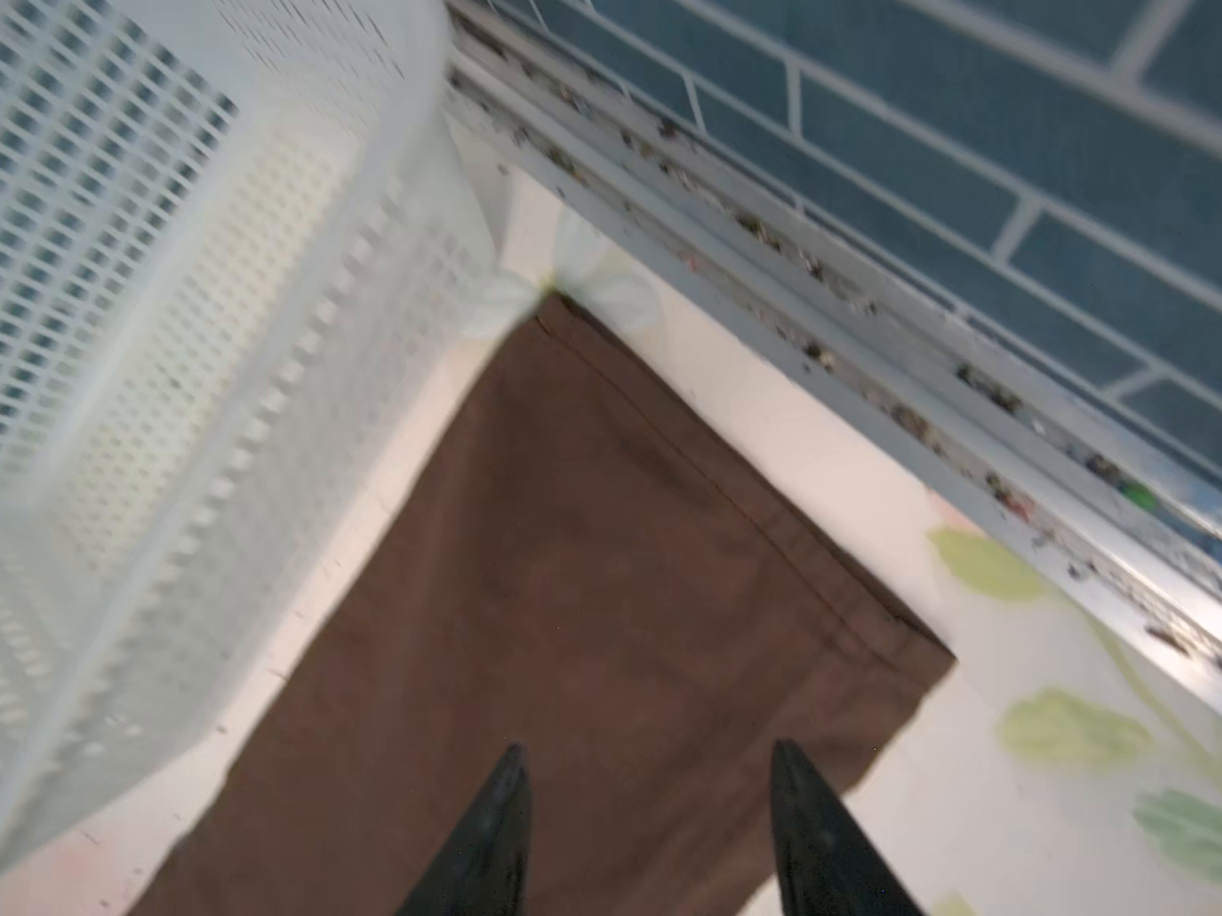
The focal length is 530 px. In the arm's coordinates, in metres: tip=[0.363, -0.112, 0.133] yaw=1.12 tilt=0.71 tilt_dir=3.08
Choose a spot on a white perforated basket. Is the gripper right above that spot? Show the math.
White perforated basket: pixel (183, 236)
Where the gripper would land: (733, 660)
Offset right in the picture ≈ -0.313 m
Offset up in the picture ≈ 0.214 m
Picture right, in the arm's axes = (cos(yaw), sin(yaw)) = (cos(1.12), sin(1.12)) = (0.436, 0.900)
Picture up, in the arm's axes = (-sin(yaw), cos(yaw)) = (-0.900, 0.436)
Move = offset right × picture right + offset up × picture up = -0.313 × (0.436, 0.900) + 0.214 × (-0.900, 0.436) = (-0.329, -0.188) m
Target = tip + move = (0.363, -0.112) + (-0.329, -0.188) = (0.034, -0.300) m
Length of the move = √((-0.329)² + (-0.188)²) = 0.379 m
Lined up (within 0.02 m)? 0.379 ≥ 0.02, so no
